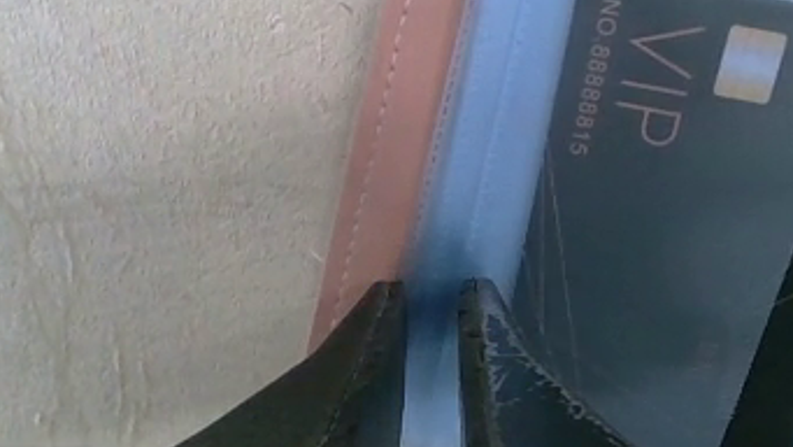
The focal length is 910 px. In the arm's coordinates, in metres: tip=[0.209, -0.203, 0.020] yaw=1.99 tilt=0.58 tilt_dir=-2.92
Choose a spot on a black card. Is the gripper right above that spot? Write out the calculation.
Black card: at (698, 110)
Where the gripper would land: (428, 284)
Error right in the picture ~ 0.045 m
Error up in the picture ~ 0.030 m
Picture right, in the arm's axes = (cos(yaw), sin(yaw)) = (cos(1.99), sin(1.99)) = (-0.407, 0.913)
Picture up, in the arm's axes = (-sin(yaw), cos(yaw)) = (-0.913, -0.407)
Move = error right * picture right + error up * picture up = 0.045 * (-0.407, 0.913) + 0.030 * (-0.913, -0.407) = (-0.046, 0.029) m
Goal = tip + move = (0.209, -0.203) + (-0.046, 0.029) = (0.163, -0.174) m
Distance to move = sqrt((-0.046)**2 + 0.029**2) = 0.054 m
Lined up (within 0.02 m)? 0.054 >= 0.02, so no
